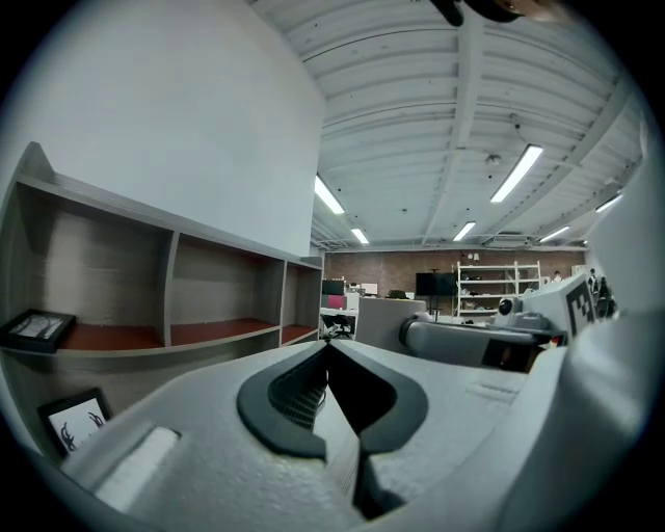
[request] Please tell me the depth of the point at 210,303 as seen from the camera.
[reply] 37cm
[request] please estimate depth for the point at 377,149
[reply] 168cm
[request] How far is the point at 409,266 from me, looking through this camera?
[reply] 467cm
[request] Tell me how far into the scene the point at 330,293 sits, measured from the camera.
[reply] 297cm
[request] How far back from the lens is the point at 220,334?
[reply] 30cm
